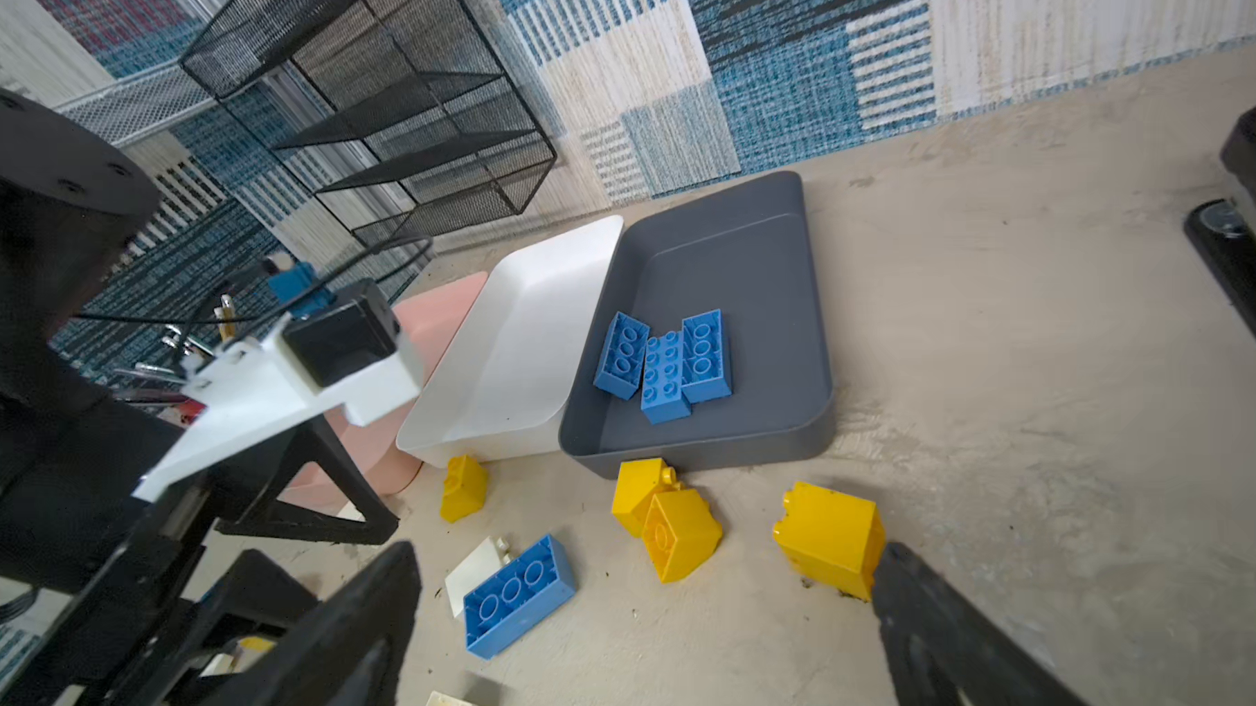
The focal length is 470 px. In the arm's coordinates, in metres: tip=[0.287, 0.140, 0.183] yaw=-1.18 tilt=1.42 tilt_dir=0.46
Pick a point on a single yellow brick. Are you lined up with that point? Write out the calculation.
Single yellow brick: pixel (829, 536)
Where the gripper would land if it went straight down: below the image
Error right in the image ≈ 0.031 m
Error up in the image ≈ 0.068 m
Image right, in the arm's axes = (cos(yaw), sin(yaw)) = (cos(-1.18), sin(-1.18)) = (0.381, -0.925)
Image up, in the arm's axes = (-sin(yaw), cos(yaw)) = (0.925, 0.381)
Move = error right × image right + error up × image up = 0.031 × (0.381, -0.925) + 0.068 × (0.925, 0.381) = (0.075, -0.003) m
Target = tip + move = (0.287, 0.140) + (0.075, -0.003) = (0.362, 0.137) m
Distance to move = √(0.075² + (-0.003)²) = 0.075 m
Lined up (within 0.02 m)? 0.075 ≥ 0.02, so no
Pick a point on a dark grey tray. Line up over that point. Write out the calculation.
Dark grey tray: pixel (746, 244)
Where the gripper would land if it went straight down: below the image
Error right in the image ≈ 0.039 m
Error up in the image ≈ 0.349 m
Image right, in the arm's axes = (cos(yaw), sin(yaw)) = (cos(-1.18), sin(-1.18)) = (0.381, -0.925)
Image up, in the arm's axes = (-sin(yaw), cos(yaw)) = (0.925, 0.381)
Move = error right × image right + error up × image up = 0.039 × (0.381, -0.925) + 0.349 × (0.925, 0.381) = (0.338, 0.097) m
Target = tip + move = (0.287, 0.140) + (0.338, 0.097) = (0.625, 0.237) m
Distance to move = √(0.338² + 0.097²) = 0.352 m
Lined up already (within 0.02 m)? 0.352 ≥ 0.02, so no
